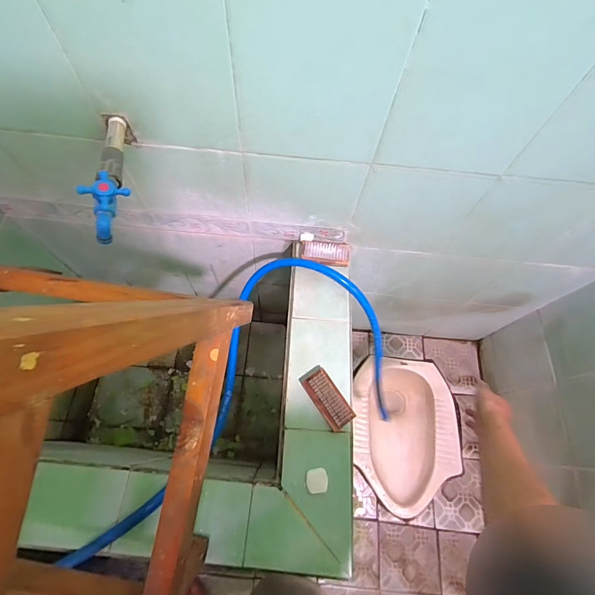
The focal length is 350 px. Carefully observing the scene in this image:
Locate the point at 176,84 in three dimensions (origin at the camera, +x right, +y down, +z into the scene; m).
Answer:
(-0.159, -0.280, 0.442)

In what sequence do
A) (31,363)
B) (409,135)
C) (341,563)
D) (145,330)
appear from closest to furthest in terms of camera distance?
1. (31,363)
2. (145,330)
3. (409,135)
4. (341,563)

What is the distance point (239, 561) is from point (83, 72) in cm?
71.6

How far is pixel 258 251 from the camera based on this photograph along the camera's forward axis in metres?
0.81

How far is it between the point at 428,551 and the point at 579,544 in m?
0.57

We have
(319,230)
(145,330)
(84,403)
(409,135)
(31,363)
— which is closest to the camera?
(31,363)

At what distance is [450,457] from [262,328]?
75.8 centimetres

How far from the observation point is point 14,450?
0.459 feet

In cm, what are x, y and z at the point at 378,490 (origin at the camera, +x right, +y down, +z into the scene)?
(25.4, 60.9, 115.2)

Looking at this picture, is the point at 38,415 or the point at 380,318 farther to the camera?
the point at 380,318

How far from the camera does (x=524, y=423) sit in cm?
109.5

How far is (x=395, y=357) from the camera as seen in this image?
131.7cm

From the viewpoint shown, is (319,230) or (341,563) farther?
(319,230)

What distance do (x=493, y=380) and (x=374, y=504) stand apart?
573 millimetres

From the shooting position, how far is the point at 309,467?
59.7cm

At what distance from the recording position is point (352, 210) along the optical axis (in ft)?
2.13

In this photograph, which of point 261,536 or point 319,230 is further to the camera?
point 319,230

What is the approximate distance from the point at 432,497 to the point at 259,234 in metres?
1.02

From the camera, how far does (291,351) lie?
672 mm

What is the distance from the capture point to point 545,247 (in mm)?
740

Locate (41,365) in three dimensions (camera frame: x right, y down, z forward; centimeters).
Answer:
(-10.8, 2.8, 14.6)

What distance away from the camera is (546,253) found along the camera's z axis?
75.8 cm

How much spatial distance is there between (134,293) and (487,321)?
1.07m
